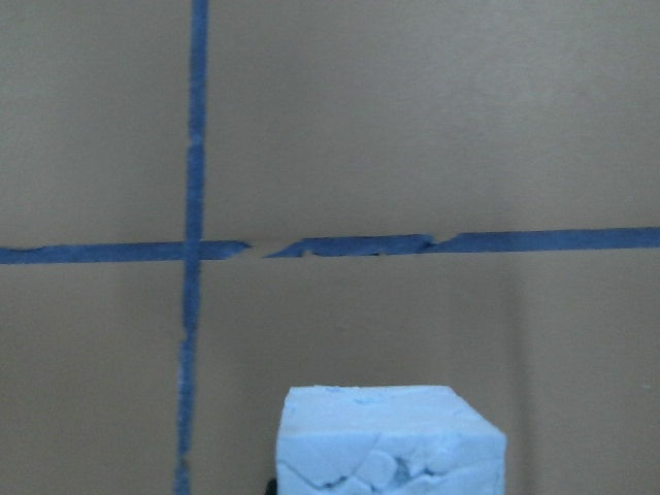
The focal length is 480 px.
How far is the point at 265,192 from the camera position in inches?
10.17

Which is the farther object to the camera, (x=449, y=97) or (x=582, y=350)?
(x=449, y=97)

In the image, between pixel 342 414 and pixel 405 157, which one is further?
pixel 405 157

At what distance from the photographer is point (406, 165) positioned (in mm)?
252

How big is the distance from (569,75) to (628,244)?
92mm

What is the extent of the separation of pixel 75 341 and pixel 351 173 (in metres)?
0.176

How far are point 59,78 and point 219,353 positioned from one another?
18.9 centimetres

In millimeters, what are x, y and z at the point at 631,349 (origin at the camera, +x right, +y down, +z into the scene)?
(144, 50, 229)

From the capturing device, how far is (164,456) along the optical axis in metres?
0.247

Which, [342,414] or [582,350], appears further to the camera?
[582,350]

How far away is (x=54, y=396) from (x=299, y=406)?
18.5 cm

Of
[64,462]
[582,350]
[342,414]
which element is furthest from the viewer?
[64,462]

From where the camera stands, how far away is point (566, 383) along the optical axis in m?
0.230

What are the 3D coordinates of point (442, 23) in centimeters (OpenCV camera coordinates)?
(6.1, -12.1, 25.9)

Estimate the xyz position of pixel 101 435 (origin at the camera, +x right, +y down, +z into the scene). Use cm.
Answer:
(-12.2, 10.1, 25.2)

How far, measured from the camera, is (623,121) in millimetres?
242

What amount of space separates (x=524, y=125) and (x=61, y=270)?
0.864ft

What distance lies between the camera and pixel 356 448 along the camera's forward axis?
4.83 inches

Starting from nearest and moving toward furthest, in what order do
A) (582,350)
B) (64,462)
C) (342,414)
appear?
(342,414)
(582,350)
(64,462)

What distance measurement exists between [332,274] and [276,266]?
3.0cm

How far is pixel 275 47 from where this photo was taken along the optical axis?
0.268m

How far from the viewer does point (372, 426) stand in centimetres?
12.7

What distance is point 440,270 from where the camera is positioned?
243 millimetres
